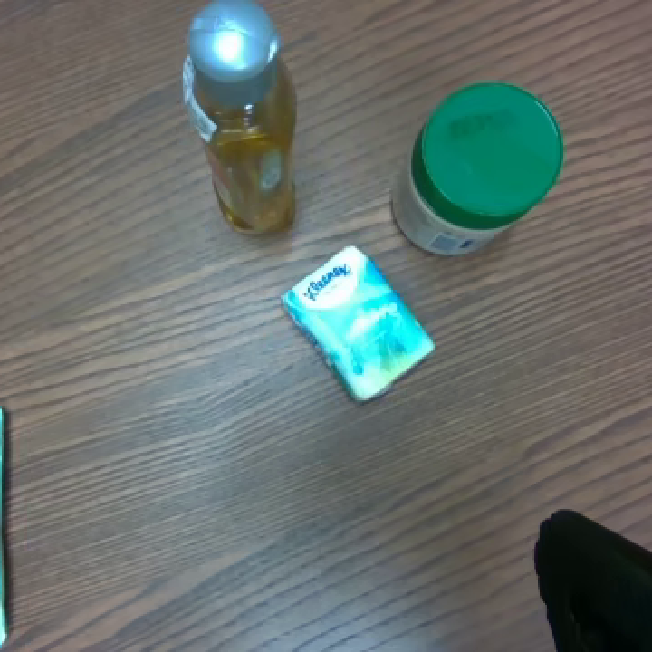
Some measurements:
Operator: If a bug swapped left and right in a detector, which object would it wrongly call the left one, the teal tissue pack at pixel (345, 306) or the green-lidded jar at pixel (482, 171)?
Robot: the green-lidded jar
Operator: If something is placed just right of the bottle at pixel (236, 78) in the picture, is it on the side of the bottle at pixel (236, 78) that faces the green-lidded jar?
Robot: yes
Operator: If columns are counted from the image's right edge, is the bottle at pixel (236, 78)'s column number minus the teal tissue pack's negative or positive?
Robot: positive
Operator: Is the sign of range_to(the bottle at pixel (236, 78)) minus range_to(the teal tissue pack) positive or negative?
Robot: negative
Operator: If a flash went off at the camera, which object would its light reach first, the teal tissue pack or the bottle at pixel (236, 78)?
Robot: the bottle
